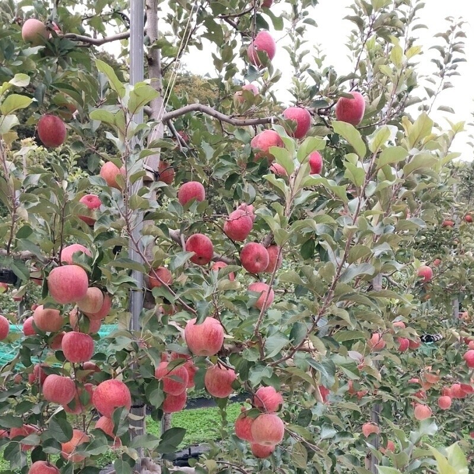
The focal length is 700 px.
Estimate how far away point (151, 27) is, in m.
1.792
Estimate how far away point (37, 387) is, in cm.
164.5
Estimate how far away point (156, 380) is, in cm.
146.7
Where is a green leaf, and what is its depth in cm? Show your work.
Position in the image: (111, 77)
Opposite edges: (98, 59), (124, 95)
Apparent size = sqrt((124 - 98)^2 + (95 - 59)^2) = 44 px
Real size: about 8.0 cm
Depth = focal length * real size / apparent size = 700 * 8.0 / 44 = 127.3 cm
